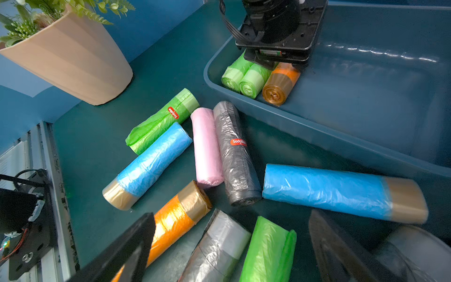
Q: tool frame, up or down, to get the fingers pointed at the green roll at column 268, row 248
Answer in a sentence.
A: In the end effector's frame, pointing straight at the green roll at column 268, row 248 requires the gripper to move down.
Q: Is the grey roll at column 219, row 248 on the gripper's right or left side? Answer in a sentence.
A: In this image, the grey roll at column 219, row 248 sits on the gripper's left.
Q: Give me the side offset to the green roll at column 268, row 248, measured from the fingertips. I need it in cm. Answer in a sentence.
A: The arm's lateral step to align the jaws with the green roll at column 268, row 248 is 4.0 cm right.
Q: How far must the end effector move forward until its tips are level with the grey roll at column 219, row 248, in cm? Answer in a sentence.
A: Along the gripper's pointing direction, the grey roll at column 219, row 248 lies ahead of the fingertips by 4.1 cm.
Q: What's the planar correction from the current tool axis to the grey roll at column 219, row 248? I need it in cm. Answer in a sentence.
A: To line the gripper up with the grey roll at column 219, row 248 in its own frame, it should move 1.1 cm left and 9.3 cm down.
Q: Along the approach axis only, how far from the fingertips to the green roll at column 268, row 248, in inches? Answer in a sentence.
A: Counting only the direction the gripper points, the green roll at column 268, row 248 is ahead of the jaw tips by 1.4 in.
